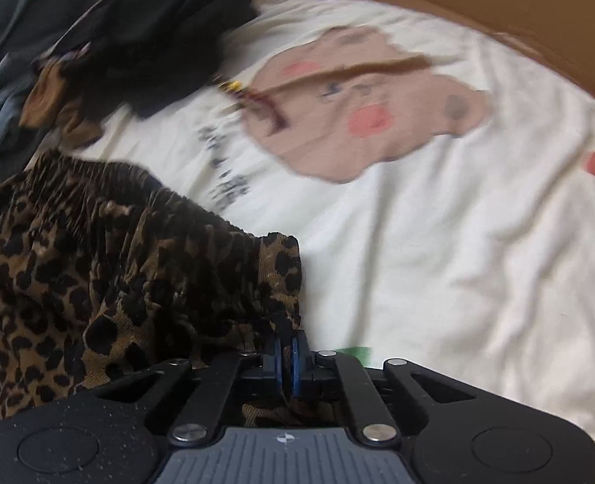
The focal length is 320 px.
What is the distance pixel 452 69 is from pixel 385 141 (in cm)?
12.0

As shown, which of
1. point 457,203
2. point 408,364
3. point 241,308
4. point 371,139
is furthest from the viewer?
point 371,139

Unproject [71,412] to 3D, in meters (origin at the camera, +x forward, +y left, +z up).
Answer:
(0.050, 0.049, -0.036)

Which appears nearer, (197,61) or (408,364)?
(408,364)

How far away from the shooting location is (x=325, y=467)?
0.151 ft

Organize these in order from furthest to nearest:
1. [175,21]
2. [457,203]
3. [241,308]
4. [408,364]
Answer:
[175,21] > [457,203] > [241,308] > [408,364]

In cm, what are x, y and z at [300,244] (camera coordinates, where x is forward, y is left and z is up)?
(19.6, -0.2, -0.1)

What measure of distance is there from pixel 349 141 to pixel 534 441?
215 mm

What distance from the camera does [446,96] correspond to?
22.9 centimetres

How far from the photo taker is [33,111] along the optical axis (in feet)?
0.989

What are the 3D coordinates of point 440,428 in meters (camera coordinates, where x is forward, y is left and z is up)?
(0.054, -0.030, -0.037)

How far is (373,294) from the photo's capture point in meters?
0.171

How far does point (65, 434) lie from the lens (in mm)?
44

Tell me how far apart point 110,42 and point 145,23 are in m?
0.049

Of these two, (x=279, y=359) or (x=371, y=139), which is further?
(x=371, y=139)

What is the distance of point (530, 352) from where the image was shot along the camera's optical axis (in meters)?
0.132

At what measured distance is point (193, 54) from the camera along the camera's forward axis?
0.983ft

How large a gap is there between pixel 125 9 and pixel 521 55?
0.445 meters

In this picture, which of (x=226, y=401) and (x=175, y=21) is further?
(x=175, y=21)

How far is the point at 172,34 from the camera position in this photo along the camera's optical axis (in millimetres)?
274

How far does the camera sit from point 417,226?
0.602 ft

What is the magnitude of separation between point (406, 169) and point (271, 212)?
0.093 m

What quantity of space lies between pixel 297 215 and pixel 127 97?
0.271 m
